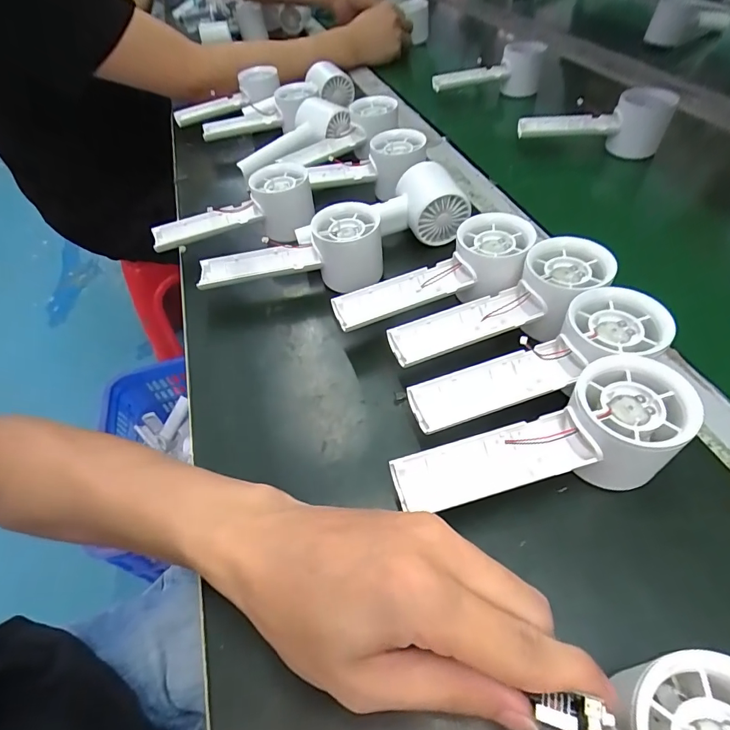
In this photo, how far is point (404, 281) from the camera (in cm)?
34.2

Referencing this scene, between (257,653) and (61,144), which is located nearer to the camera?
(257,653)

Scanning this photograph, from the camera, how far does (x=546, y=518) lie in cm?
24.3

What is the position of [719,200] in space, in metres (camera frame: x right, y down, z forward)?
(0.994, -0.463, 1.212)

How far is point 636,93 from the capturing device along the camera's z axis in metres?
0.476

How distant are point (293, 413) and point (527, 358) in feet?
0.533

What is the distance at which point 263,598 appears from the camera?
0.526ft

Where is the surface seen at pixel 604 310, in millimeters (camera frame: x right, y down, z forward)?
(152, -35, 274)

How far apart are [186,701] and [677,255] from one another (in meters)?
1.623

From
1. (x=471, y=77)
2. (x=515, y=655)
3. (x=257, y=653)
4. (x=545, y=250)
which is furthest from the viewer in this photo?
(x=471, y=77)

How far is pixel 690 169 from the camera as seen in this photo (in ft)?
4.080

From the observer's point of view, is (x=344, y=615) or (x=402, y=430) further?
(x=402, y=430)

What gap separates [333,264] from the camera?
357 mm

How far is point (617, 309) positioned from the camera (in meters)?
0.273

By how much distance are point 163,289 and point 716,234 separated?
5.112 ft

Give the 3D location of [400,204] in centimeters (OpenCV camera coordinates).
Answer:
(3.2, -14.5, 39.0)

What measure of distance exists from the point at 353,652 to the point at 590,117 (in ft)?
1.900

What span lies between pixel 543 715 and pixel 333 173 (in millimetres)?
464

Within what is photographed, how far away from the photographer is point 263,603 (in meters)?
0.160

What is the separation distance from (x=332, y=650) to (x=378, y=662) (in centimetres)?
1.7

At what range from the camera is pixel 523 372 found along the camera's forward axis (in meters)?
0.280

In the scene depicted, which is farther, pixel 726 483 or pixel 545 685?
pixel 726 483

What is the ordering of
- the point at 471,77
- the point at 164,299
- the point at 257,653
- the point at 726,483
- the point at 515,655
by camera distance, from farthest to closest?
1. the point at 164,299
2. the point at 471,77
3. the point at 726,483
4. the point at 257,653
5. the point at 515,655
